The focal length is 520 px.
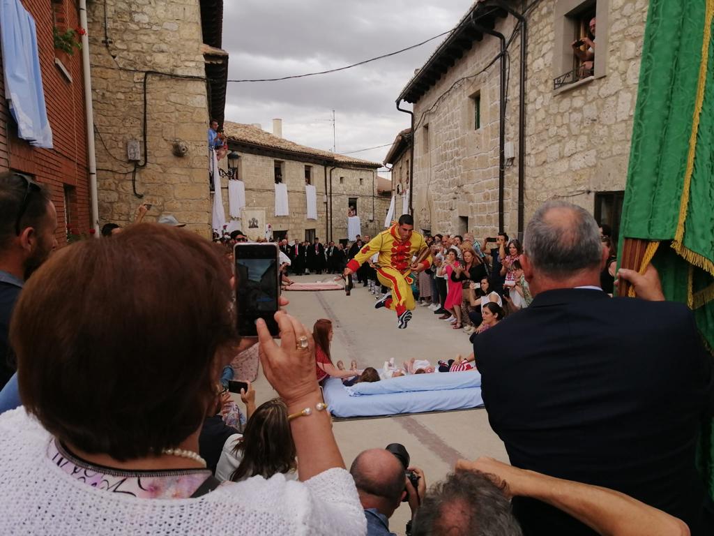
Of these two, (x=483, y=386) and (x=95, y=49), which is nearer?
(x=483, y=386)

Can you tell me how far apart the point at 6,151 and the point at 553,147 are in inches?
311

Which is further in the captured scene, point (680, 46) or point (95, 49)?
point (95, 49)

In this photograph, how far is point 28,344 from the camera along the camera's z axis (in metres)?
0.80

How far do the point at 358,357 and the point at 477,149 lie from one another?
22.4ft

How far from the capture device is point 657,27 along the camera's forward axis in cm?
166

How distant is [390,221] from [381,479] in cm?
2348

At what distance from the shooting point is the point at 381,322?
35.4 feet

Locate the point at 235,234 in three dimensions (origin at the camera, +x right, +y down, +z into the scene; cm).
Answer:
(-298, -83, 1274)

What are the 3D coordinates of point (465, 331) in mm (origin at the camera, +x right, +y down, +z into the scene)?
(2009, 1169, 9625)

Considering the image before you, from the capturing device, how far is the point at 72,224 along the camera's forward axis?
830cm

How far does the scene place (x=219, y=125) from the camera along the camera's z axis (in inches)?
736

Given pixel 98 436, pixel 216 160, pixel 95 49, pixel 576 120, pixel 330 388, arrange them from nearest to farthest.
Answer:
pixel 98 436 < pixel 330 388 < pixel 576 120 < pixel 95 49 < pixel 216 160

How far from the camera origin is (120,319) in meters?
0.76

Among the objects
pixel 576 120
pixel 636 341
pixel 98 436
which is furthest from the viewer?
pixel 576 120

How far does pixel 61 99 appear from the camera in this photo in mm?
7406

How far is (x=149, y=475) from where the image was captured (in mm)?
799

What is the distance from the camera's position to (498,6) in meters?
10.3

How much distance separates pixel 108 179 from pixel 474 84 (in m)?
8.54

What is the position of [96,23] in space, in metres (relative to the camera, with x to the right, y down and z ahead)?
(-4.91, -4.61, 9.79)

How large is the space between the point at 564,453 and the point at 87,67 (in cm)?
997

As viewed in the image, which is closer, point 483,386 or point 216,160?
point 483,386

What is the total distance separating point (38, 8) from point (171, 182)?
446cm
